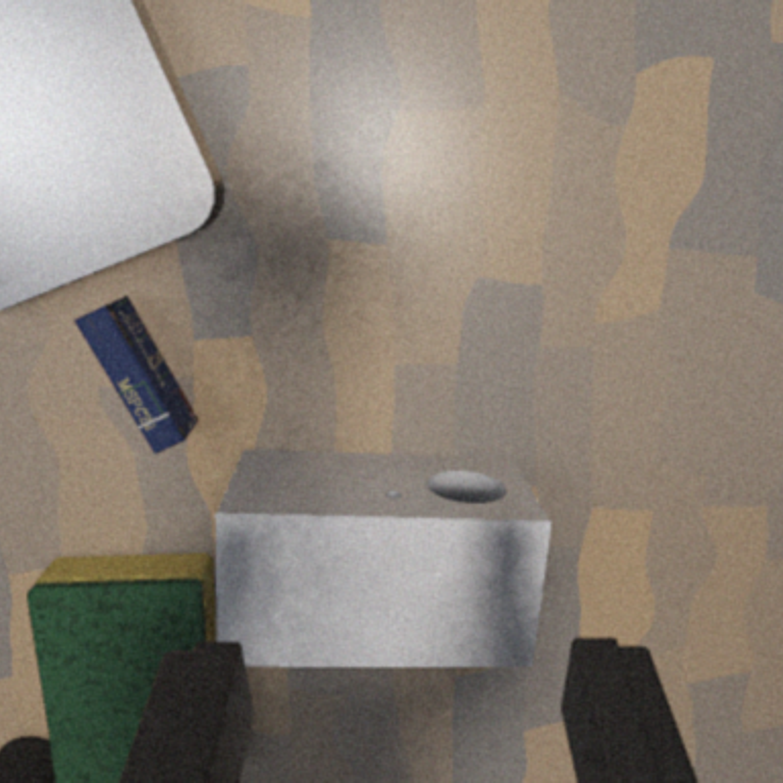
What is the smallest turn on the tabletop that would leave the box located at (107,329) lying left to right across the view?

65°

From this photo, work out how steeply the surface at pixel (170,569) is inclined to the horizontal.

89°

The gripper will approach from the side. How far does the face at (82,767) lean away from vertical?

90°

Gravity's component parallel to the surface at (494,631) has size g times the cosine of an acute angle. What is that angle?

90°

